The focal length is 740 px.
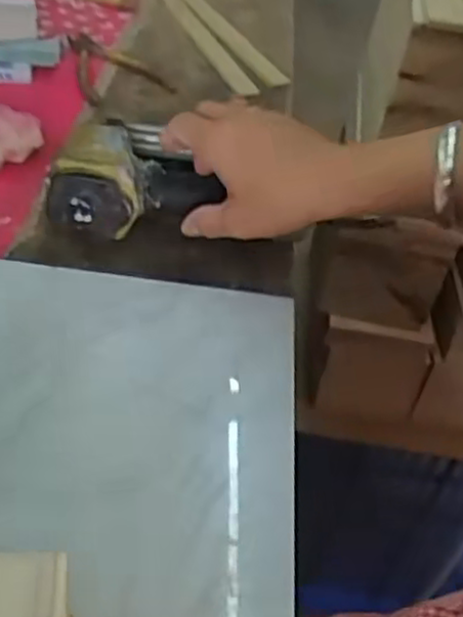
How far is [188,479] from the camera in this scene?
1.318 feet

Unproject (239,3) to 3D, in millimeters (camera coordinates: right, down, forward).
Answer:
(9, -390, 944)

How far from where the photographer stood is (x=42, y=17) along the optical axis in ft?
2.779

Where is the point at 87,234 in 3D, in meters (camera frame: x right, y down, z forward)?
(-0.105, -0.054, 0.529)

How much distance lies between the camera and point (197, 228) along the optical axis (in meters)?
0.519

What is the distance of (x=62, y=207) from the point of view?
519mm

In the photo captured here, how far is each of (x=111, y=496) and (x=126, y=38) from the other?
594 millimetres

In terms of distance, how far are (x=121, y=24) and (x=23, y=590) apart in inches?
29.46

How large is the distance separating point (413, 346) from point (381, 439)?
112 mm

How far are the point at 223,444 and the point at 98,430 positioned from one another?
0.237 feet

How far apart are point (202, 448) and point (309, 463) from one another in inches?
18.01

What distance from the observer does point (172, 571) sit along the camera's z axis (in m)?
0.362

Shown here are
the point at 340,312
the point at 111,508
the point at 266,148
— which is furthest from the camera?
the point at 340,312

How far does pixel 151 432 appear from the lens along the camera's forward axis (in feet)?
1.393

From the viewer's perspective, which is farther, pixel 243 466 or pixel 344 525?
pixel 344 525

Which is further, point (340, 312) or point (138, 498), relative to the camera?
point (340, 312)

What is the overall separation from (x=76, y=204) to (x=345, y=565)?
0.675 metres

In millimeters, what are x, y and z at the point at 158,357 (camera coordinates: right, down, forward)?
(-47, 31, 464)

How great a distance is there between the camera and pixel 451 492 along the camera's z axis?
2.845 feet

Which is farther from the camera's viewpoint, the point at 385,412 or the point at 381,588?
the point at 381,588

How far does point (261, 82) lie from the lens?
763 mm

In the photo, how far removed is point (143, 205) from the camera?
0.531 metres

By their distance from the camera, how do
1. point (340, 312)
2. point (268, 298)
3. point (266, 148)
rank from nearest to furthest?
point (266, 148), point (268, 298), point (340, 312)
